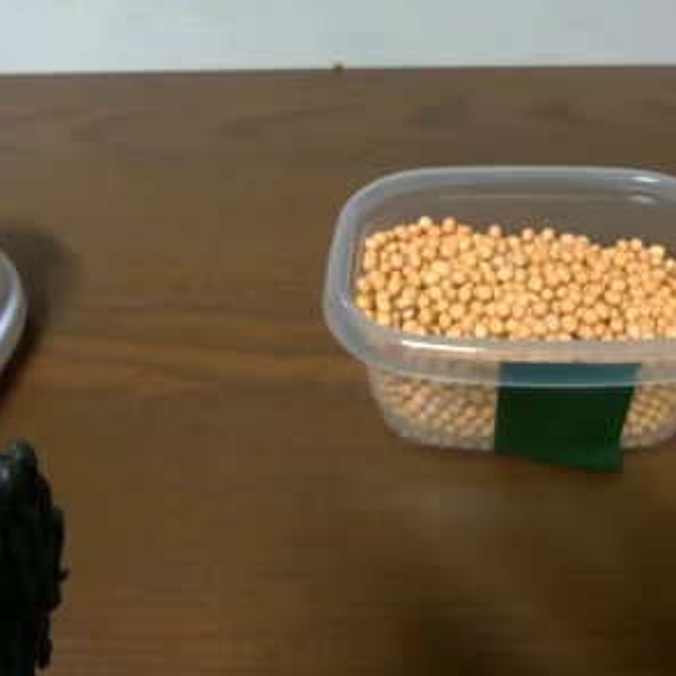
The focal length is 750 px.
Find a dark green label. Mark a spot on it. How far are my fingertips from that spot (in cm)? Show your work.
Where the fingertips would meet: pixel (411, 532), depth ≈ 9.5 cm
Dark green label: pixel (562, 421), depth ≈ 27.6 cm
Ahead = object depth − fingertip depth = 27.6 − 9.5 = 18.1 cm
Right of the fingertips ≈ 5.5 cm
Down from the fingertips ≈ 2.6 cm
Straight-line distance = √(ahead² + right² + down²) = √(18.1² + 5.5² + 2.6²) = 19.1 cm
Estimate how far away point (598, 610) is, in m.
0.25
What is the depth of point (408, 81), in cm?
58.5
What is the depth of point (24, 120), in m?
0.56
